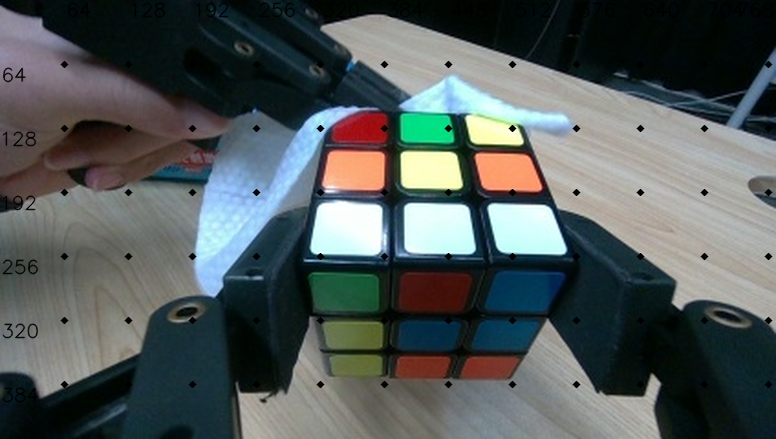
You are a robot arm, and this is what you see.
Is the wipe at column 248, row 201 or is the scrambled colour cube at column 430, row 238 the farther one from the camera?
The wipe
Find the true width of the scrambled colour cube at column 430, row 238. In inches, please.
2.1 inches
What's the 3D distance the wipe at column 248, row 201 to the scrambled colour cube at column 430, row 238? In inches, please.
3.5 inches
